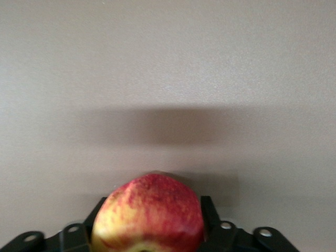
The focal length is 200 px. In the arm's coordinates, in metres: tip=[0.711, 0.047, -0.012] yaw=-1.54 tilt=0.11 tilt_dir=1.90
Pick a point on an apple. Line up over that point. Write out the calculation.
Apple: pixel (150, 215)
Going straight down, the gripper lands at: (156, 205)
Gap right in the picture ≈ 0.007 m (measured parallel to the ground, though from here the point appears left of the landing spot)
Gap up in the picture ≈ 0.022 m (measured parallel to the ground, though from here the point appears below the landing spot)
Picture right, in the arm's axes = (cos(yaw), sin(yaw)) = (cos(-1.54), sin(-1.54)) = (0.031, -1.000)
Picture up, in the arm's axes = (-sin(yaw), cos(yaw)) = (1.000, 0.031)
Move = gap right × picture right + gap up × picture up = 0.007 × (0.031, -1.000) + 0.022 × (1.000, 0.031) = (0.022, -0.006) m
Target = tip + move = (0.711, 0.047) + (0.022, -0.006) = (0.733, 0.041) m
Distance to move = √(0.022² + (-0.006)²) = 0.023 m
Lined up before the move (within 0.02 m)? 0.023 ≥ 0.02, so no
